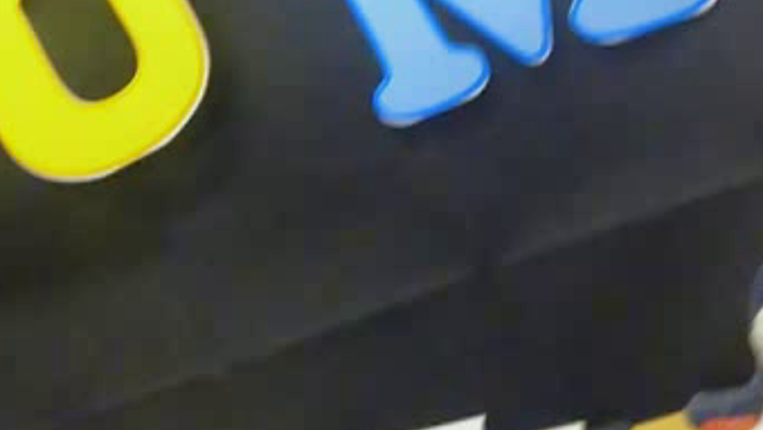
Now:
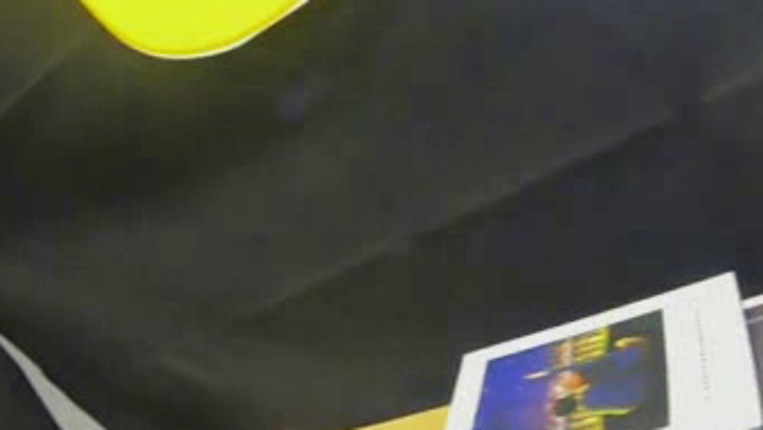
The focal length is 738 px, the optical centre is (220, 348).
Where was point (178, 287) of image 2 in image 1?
[27, 376]
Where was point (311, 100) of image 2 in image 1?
[159, 228]
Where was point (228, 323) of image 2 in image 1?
[65, 414]
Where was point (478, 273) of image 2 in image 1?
[284, 396]
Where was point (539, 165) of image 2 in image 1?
[346, 306]
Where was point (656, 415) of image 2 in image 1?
out of view
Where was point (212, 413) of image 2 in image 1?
out of view
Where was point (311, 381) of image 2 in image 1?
out of view
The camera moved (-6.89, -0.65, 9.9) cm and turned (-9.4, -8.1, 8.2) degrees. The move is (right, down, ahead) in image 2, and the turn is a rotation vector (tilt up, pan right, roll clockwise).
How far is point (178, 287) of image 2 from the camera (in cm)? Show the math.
Match in image 1: (27, 376)
Lens distortion: too large to triangulate
Depth ~ 84.7 cm
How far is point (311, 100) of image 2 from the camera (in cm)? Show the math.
Match in image 1: (159, 228)
Lens distortion: too large to triangulate
Depth ~ 63.2 cm
